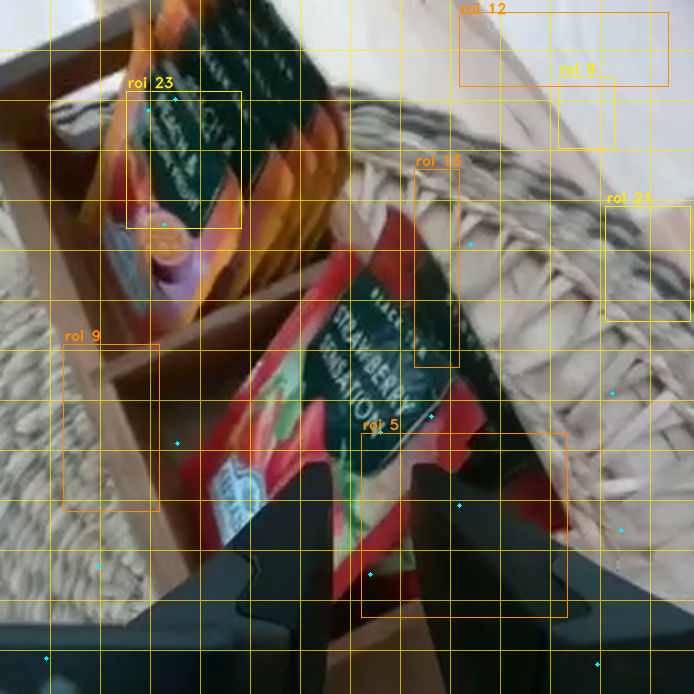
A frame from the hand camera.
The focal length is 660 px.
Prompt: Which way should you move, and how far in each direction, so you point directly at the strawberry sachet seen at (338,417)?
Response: 5mm to the left and 3mm up.

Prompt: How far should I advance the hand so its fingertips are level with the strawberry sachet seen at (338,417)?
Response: 20mm.

